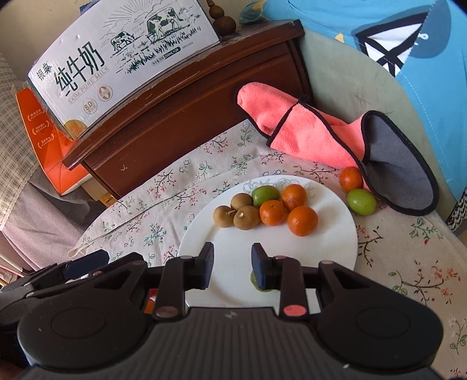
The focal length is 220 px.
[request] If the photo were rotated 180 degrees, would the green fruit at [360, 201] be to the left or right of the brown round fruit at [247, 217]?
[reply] left
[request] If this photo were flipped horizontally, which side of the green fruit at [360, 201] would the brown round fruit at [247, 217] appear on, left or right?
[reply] right
